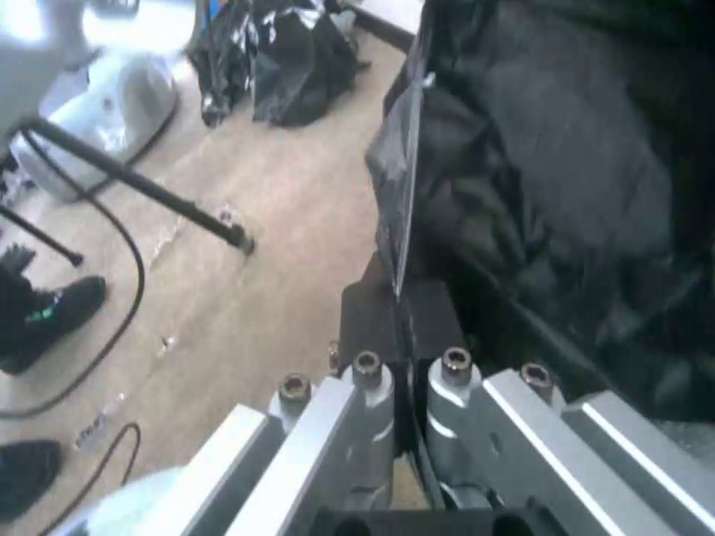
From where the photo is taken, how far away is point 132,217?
1087 mm

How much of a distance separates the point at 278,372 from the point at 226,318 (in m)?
0.182

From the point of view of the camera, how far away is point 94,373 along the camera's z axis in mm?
806

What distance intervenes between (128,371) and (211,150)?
1.836 feet

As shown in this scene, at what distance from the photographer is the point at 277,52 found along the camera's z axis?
0.960 m

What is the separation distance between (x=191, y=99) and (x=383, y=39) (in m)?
0.756

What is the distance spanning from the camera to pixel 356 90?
1001 mm

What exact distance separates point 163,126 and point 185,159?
278 mm

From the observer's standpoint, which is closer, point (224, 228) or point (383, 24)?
point (224, 228)

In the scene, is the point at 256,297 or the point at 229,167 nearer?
the point at 256,297

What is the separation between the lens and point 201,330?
2.484 feet

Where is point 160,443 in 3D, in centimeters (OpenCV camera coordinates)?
(-36.3, 24.1, 65.5)

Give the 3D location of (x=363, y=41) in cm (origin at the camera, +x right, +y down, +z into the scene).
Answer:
(1.3, -52.5, 111.6)

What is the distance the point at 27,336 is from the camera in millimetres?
869

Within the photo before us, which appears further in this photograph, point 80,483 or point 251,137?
point 251,137

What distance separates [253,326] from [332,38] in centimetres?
58.7

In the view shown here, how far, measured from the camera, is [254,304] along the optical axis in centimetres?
74.3

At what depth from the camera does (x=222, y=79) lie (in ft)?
3.786

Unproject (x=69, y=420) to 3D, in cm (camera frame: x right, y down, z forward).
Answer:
(-61.9, 24.5, 76.4)

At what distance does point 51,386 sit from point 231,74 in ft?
2.664

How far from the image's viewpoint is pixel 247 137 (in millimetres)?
1077
